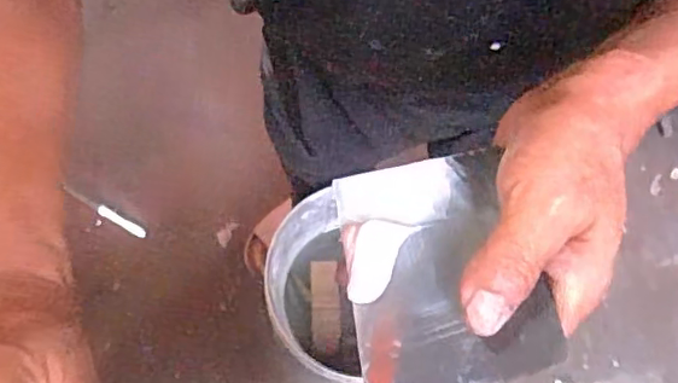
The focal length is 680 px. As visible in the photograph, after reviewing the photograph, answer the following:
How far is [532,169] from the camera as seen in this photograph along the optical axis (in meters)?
0.278

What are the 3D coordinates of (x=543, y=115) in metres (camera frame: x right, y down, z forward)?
(0.087, -0.033, 0.290)

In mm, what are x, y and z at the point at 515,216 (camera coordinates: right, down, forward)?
(71, 9, 278)

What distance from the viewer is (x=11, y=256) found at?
0.291 metres

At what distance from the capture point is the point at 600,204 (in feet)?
0.912

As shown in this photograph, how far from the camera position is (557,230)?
27.5 cm

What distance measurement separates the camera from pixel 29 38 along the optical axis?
0.355m

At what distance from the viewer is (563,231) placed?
0.276 metres

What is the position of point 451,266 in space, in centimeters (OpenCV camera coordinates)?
(5.1, 3.3, 31.5)

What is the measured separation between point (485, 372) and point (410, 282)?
0.170 ft

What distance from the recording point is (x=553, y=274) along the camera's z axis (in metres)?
0.287

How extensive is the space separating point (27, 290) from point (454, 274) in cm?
18.6

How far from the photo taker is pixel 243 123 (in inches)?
53.51

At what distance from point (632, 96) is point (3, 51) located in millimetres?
310

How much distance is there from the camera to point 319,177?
1030 millimetres

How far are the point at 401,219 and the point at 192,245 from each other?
39.89 inches

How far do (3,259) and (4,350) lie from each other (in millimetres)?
76

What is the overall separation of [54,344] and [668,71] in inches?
11.04
